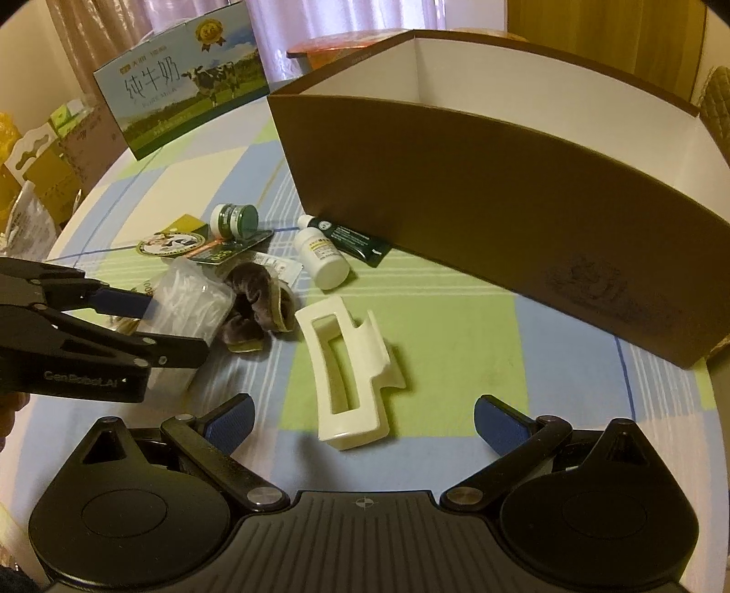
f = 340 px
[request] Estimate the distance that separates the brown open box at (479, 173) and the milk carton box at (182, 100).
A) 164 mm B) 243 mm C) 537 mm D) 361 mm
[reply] C
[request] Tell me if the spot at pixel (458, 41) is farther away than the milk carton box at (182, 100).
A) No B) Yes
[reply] A
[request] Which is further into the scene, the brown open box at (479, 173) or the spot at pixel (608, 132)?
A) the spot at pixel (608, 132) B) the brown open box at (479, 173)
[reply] A
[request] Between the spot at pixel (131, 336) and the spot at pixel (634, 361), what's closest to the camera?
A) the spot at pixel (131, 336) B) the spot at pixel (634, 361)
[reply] A
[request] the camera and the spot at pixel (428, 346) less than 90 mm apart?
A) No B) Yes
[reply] A
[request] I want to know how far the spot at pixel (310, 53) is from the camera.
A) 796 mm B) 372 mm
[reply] B
